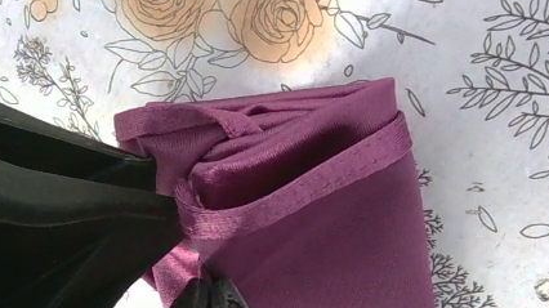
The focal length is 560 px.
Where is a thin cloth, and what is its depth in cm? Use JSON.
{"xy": [289, 177], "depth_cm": 14.0}
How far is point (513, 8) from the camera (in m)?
0.138
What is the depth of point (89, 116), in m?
0.202
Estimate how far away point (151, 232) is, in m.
0.143
